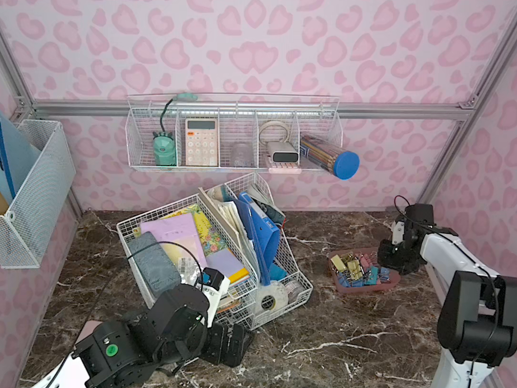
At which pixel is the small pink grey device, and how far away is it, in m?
(282, 157), 0.908 m
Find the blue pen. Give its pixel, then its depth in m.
(4, 163), 0.689 m
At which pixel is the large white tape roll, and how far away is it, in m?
(279, 294), 0.949 m
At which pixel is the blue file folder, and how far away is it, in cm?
(263, 234), 89.5 cm
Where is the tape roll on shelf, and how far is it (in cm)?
(268, 123), 97.2 cm
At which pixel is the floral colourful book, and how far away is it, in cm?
(210, 239), 88.1 cm
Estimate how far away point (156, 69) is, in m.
0.906
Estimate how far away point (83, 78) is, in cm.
92.0
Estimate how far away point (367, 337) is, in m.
0.936
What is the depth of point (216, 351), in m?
0.569
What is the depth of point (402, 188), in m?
1.206
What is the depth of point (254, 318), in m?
0.894
